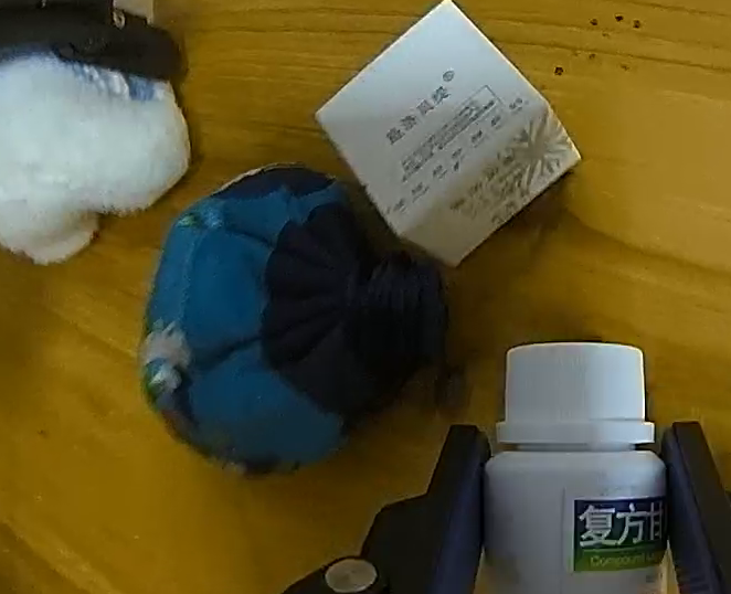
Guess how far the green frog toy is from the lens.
This image doesn't seem to have a green frog toy in it.
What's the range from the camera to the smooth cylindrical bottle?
~87 millimetres
